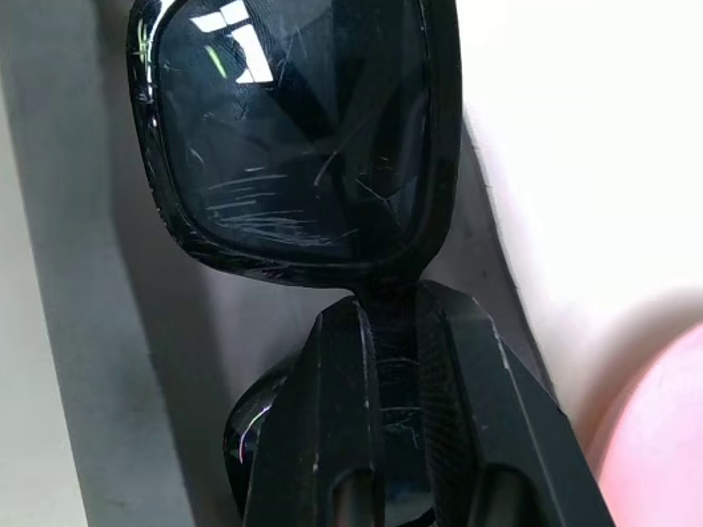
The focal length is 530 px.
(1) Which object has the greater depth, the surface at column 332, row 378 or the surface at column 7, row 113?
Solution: Farther: the surface at column 7, row 113
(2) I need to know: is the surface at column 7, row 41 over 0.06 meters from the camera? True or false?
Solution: True
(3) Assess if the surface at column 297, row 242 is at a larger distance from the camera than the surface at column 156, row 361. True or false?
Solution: False
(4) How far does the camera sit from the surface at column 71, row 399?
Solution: Its depth is about 0.126 meters.
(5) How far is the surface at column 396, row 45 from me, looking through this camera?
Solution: 0.087 meters.
